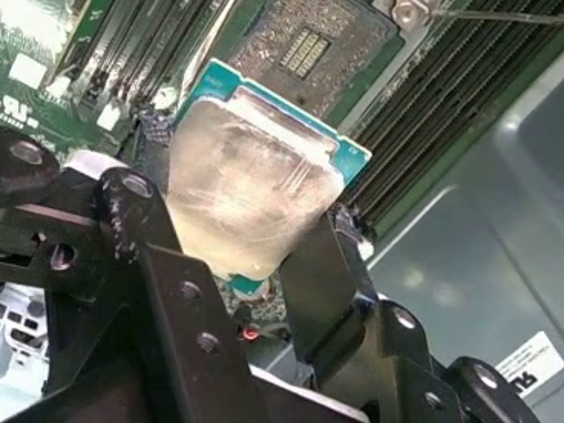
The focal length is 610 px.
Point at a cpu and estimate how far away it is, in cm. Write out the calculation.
Pixel: (255, 172)
Endpoints: (171, 137), (310, 223)
Size in the image = √((310 - 171)² + (223 - 137)²) = 163 px
Physical size ≈ 4.1 cm
Depth = focal length × physical size / size in the image = 610 × 4.1 / 163 = 15.3 cm
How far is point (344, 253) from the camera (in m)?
0.14
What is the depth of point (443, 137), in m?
0.27
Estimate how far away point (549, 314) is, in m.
0.20
